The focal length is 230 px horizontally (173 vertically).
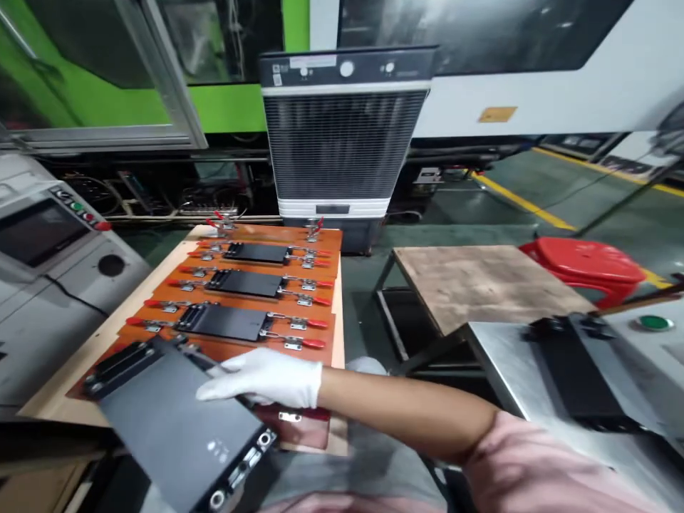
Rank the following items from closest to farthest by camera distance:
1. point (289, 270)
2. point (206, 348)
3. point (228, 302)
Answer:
point (206, 348) < point (228, 302) < point (289, 270)

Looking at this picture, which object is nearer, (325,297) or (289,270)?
(325,297)

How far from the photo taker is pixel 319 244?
0.794 meters

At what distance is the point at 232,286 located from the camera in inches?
22.09

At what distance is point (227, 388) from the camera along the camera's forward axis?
0.208 metres

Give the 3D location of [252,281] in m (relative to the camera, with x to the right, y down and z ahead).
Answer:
(-0.244, 0.091, 0.576)

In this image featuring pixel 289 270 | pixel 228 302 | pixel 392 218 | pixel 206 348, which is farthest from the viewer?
pixel 392 218

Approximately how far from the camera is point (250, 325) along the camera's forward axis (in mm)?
476

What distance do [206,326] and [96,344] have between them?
0.297m

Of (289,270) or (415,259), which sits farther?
(415,259)

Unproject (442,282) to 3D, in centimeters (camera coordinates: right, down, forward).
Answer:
(33.5, 11.7, 85.6)

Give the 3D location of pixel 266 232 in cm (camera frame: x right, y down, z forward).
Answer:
(-29.5, -12.5, 83.4)

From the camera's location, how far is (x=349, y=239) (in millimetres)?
1409

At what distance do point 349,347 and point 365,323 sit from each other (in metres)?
0.177

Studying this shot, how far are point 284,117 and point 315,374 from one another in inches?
43.00

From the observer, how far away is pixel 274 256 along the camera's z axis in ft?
2.228

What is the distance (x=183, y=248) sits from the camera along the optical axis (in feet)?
2.377

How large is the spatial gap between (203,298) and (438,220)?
6.598 feet

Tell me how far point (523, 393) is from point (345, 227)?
1.039 m

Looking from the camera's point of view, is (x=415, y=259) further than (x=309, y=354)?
Yes

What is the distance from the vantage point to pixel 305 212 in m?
1.209

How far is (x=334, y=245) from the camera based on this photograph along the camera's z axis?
2.616 ft

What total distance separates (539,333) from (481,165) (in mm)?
1569
